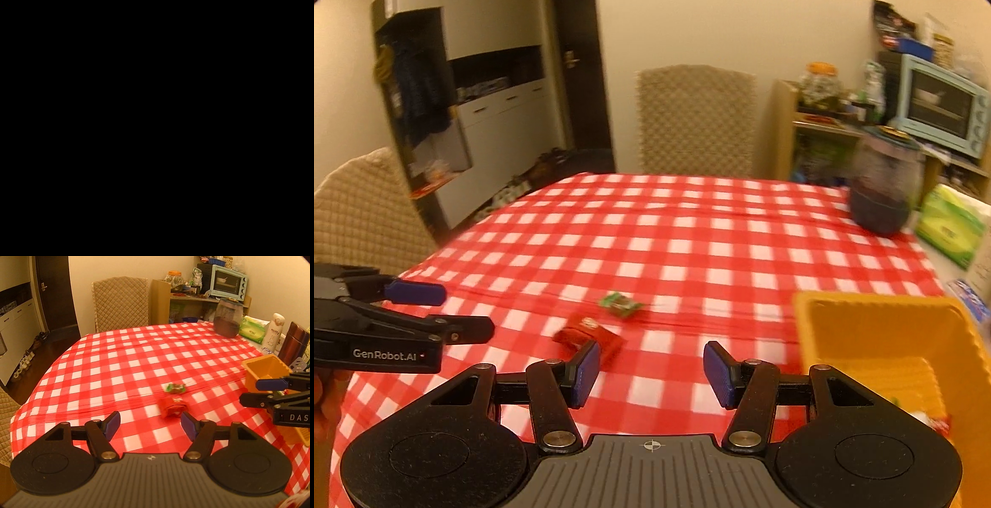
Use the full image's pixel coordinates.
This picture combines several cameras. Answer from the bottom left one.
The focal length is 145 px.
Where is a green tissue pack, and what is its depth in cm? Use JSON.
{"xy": [251, 330], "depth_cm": 54.1}
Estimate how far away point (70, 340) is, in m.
2.076
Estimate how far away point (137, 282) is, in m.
0.919
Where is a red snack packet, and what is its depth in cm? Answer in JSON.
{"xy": [172, 407], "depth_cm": 25.7}
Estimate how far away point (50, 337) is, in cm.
222.6
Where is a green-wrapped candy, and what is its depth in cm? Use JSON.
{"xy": [175, 388], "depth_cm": 30.8}
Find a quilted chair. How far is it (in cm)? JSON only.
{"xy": [121, 302], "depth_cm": 97.5}
